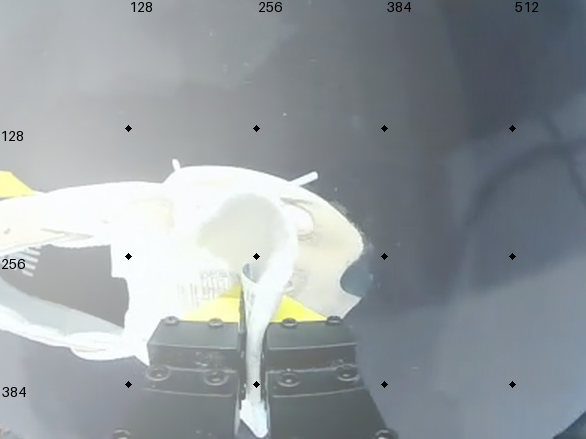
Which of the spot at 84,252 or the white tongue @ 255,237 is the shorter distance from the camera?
white tongue @ 255,237
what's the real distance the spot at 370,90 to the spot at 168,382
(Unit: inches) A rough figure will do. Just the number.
7
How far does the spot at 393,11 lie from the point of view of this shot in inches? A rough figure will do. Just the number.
6
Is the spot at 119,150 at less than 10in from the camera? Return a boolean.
true
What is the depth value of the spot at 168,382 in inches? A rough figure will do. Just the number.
3
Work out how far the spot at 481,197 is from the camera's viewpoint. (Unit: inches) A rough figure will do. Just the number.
7
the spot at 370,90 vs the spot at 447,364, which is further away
spot at 447,364
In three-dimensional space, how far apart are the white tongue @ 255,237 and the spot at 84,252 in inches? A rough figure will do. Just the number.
5
